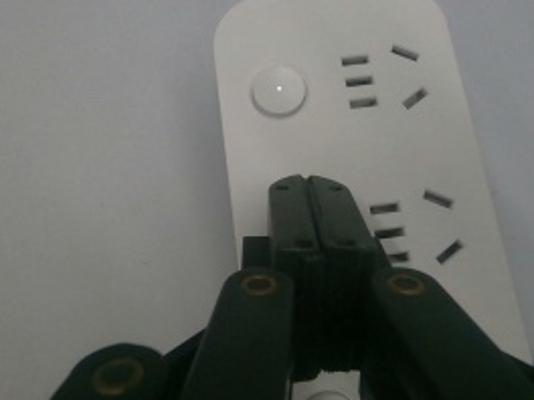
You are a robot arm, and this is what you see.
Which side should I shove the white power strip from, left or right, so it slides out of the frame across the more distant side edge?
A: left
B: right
B
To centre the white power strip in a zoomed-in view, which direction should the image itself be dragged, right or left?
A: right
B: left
B
